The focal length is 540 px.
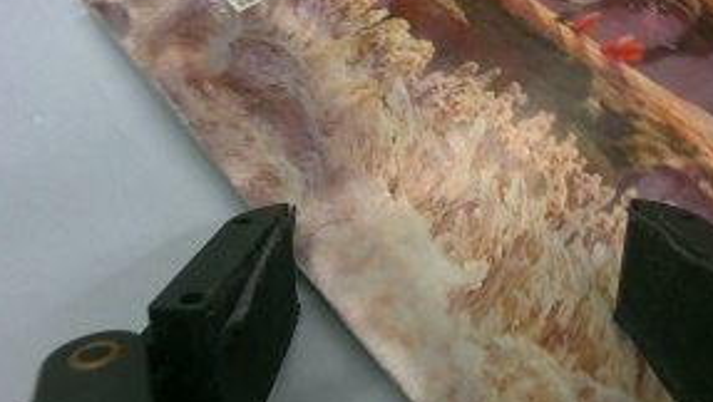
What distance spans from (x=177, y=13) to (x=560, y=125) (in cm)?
8.4

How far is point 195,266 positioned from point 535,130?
6.7 cm

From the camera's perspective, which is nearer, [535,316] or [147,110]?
[535,316]

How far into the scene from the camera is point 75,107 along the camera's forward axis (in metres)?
0.12

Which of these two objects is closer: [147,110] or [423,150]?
[423,150]

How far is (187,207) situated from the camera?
0.378ft

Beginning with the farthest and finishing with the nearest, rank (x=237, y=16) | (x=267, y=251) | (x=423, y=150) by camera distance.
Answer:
(x=237, y=16)
(x=423, y=150)
(x=267, y=251)

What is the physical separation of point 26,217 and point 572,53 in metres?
0.12

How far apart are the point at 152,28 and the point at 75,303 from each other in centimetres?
5.7

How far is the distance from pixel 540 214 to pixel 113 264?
0.08 meters

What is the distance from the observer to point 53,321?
0.11m

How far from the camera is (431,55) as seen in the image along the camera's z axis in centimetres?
11.2

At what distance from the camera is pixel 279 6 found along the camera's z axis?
0.396 ft

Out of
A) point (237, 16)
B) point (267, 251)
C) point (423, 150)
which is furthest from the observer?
point (237, 16)

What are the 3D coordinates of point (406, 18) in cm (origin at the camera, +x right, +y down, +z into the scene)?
(1.1, -4.0, 11.8)

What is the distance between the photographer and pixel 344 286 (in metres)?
0.09

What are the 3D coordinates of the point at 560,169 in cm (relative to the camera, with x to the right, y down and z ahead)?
(3.8, -0.6, 9.8)

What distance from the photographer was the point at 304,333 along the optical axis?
0.09m

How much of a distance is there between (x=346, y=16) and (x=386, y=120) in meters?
0.03

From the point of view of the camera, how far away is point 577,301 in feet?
0.29

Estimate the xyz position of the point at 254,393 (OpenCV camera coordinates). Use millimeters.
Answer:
(-13, 26, 74)

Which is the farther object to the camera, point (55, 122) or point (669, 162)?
point (55, 122)

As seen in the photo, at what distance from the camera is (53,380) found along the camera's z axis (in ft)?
0.20
